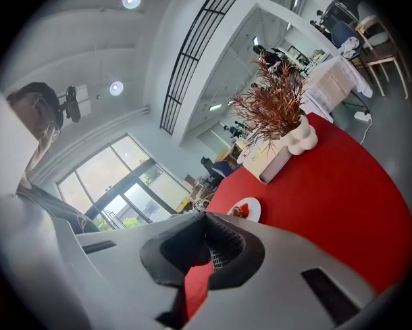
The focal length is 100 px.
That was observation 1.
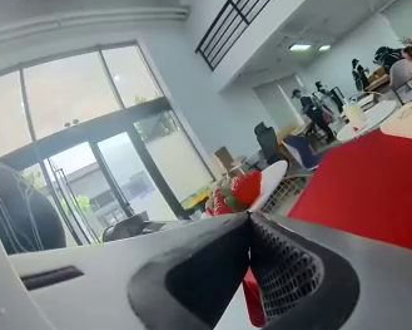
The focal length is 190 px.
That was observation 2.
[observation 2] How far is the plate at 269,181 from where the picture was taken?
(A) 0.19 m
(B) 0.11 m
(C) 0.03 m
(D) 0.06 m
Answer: (A) 0.19 m
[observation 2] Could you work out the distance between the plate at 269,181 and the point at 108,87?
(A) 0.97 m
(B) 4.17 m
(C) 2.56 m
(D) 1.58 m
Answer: (B) 4.17 m
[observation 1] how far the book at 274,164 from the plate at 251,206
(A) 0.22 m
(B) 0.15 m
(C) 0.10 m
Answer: (B) 0.15 m
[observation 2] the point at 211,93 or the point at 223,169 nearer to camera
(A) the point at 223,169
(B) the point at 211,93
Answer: (A) the point at 223,169
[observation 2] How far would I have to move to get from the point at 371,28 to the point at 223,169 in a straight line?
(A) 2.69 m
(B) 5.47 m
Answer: (B) 5.47 m
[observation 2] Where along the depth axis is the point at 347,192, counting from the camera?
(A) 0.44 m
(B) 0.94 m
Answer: (A) 0.44 m
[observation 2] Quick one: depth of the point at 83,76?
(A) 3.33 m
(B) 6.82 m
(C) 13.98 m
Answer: (A) 3.33 m
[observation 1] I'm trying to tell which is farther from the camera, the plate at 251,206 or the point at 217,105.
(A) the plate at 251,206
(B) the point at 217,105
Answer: (B) the point at 217,105
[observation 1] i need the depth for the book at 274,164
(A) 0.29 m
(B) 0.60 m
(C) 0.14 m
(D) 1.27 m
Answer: (A) 0.29 m
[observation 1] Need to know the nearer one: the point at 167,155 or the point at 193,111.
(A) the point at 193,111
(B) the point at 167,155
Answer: (A) the point at 193,111
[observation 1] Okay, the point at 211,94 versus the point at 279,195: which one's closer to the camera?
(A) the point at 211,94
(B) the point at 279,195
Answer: (B) the point at 279,195
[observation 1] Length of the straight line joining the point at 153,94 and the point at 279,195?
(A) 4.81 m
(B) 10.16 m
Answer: (A) 4.81 m
